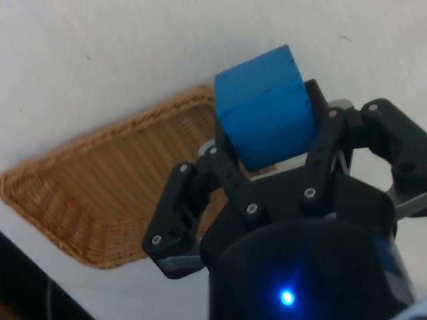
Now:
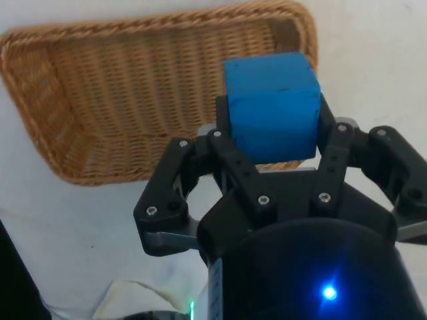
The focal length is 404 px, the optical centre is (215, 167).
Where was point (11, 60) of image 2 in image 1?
[12, 192]
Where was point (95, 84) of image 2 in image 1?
[90, 185]
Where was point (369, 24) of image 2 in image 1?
[309, 65]
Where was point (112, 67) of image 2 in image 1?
[97, 169]
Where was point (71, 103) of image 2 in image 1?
[80, 203]
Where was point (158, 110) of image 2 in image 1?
[149, 191]
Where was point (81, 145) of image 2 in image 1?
[101, 233]
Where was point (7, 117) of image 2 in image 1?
hidden
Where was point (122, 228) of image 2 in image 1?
[169, 287]
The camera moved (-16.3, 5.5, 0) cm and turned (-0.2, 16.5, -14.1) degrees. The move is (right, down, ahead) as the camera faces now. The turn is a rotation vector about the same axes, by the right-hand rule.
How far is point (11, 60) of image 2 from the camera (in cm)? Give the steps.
Same point in image 1: (12, 192)
Lens distortion: small
With the camera's turn undone = (12, 192) rotated by (0.2, -16.5, 14.1) degrees = (-163, 118)
Disparity in x = -163 - 11 = -174 px
Pixels from centre = -163 - 215 = -378 px
Depth = (focal length · move right - pixels from centre · move ahead) / disparity = (404 · (-16.3) - (-378) · 0) / (-174) = (-6585.2 - 0) / (-174) = -6585.2 / (-174) = 37.8 cm
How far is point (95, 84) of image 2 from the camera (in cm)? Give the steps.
Same point in image 1: (90, 185)
Lens distortion: small
With the camera's turn undone = (90, 185) rotated by (0.2, -16.5, 14.1) degrees = (-54, 135)
Disparity in x = -54 - 95 = -149 px
Pixels from centre = -54 - 215 = -269 px
Depth = (focal length · move right - pixels from centre · move ahead) / disparity = (404 · (-16.3) - (-269) · 0) / (-149) = (-6585.2 - 0) / (-149) = -6585.2 / (-149) = 44.2 cm
